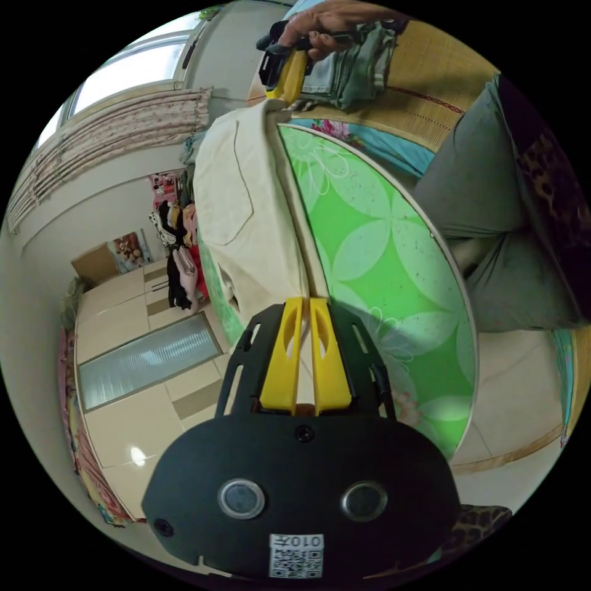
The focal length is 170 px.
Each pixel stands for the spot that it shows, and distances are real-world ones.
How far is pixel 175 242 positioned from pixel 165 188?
0.694 metres

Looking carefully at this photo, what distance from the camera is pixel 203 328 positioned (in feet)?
4.970

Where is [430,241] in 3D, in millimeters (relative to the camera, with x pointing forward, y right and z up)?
(88, 87, 39)

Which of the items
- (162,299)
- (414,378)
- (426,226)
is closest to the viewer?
(426,226)

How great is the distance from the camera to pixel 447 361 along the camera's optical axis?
99 millimetres

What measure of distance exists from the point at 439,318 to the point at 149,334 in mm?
1981

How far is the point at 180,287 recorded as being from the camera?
1.300m

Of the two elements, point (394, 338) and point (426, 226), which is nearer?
point (426, 226)

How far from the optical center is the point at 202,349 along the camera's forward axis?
55.35 inches

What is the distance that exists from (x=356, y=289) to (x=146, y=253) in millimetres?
2776

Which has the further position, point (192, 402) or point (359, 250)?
point (192, 402)

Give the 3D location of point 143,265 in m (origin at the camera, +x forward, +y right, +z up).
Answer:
(1.747, -2.063, 0.486)

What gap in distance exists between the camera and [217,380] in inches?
50.64

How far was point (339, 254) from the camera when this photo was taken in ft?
0.500

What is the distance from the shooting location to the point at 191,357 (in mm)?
1328

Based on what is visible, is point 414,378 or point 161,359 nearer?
point 414,378

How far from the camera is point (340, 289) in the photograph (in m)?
0.165

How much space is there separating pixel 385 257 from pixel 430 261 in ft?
0.111

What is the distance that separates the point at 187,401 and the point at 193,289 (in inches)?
37.40

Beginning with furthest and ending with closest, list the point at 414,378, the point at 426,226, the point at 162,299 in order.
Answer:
the point at 162,299, the point at 414,378, the point at 426,226

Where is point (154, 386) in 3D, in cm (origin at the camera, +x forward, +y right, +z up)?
(106.7, -122.4, -72.6)

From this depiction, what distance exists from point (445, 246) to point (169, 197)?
2.383 meters

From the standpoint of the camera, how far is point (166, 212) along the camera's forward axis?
1.358 metres
